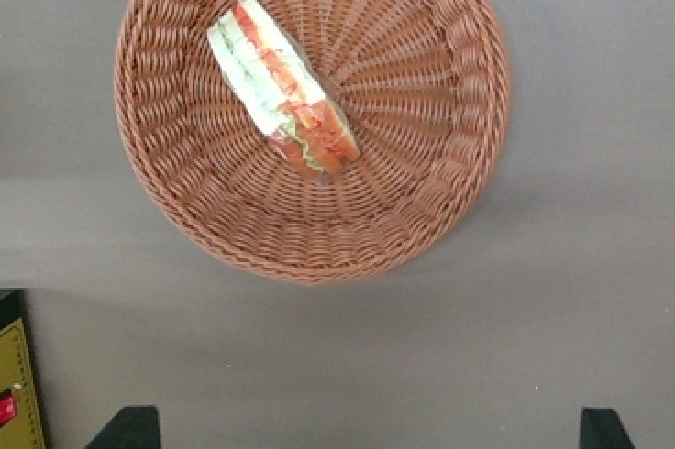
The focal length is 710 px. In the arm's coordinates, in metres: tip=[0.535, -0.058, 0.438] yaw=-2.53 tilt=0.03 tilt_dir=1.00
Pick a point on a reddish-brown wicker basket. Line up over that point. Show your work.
Reddish-brown wicker basket: pixel (393, 21)
Spot straight below the gripper: (423, 164)
Error right in the image ≈ -0.023 m
Error up in the image ≈ 0.114 m
Image right, in the arm's axes = (cos(yaw), sin(yaw)) = (cos(-2.53), sin(-2.53)) = (-0.819, -0.574)
Image up, in the arm's axes = (-sin(yaw), cos(yaw)) = (0.574, -0.819)
Move = error right · image right + error up · image up = -0.023 · (-0.819, -0.574) + 0.114 · (0.574, -0.819) = (0.084, -0.080) m
New position = tip + move = (0.535, -0.058) + (0.084, -0.080) = (0.619, -0.138) m
Length of the move = √(0.084² + (-0.080)²) = 0.116 m
Lined up already (within 0.02 m)? 0.116 ≥ 0.02, so no
